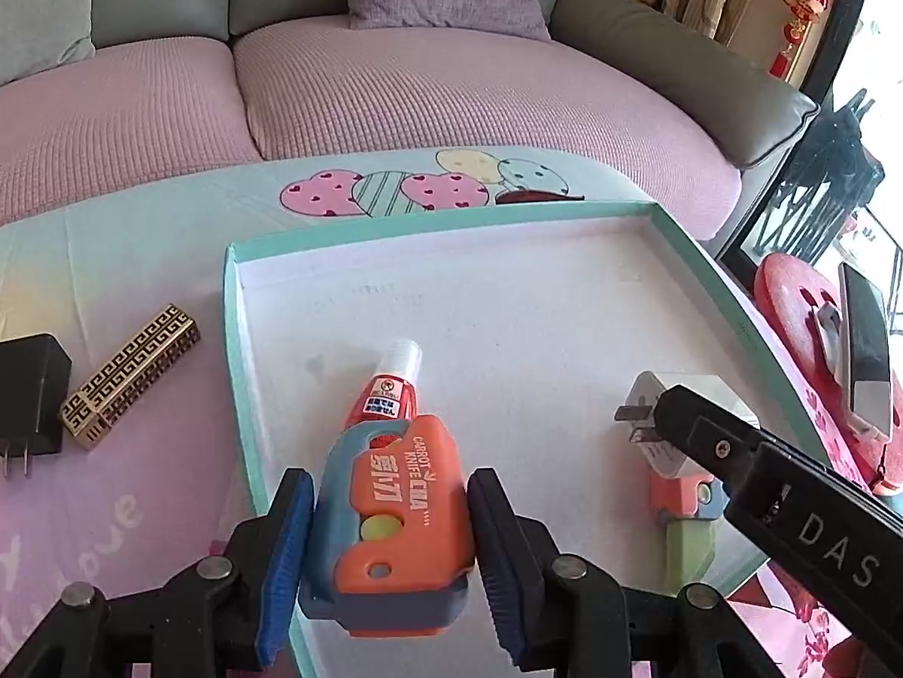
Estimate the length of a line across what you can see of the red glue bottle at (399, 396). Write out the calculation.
Real size ≈ 2.2 cm
Opposite edges: (370, 379), (416, 406)
Size in pixels = √((416 − 370)² + (406 − 379)²) = 53 px
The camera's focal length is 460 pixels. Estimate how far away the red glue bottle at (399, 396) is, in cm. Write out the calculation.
Distance from the camera = focal length × real size ÷ size in pixels = 460 × 2.2 ÷ 53 = 19.1 cm
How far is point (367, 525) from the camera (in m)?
0.102
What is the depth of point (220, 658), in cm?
6.3
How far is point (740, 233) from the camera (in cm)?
79.1
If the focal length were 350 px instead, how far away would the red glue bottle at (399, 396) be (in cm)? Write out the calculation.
Distance from the camera = focal length × real size ÷ size in pixels = 350 × 2.2 ÷ 53 = 14.5 cm
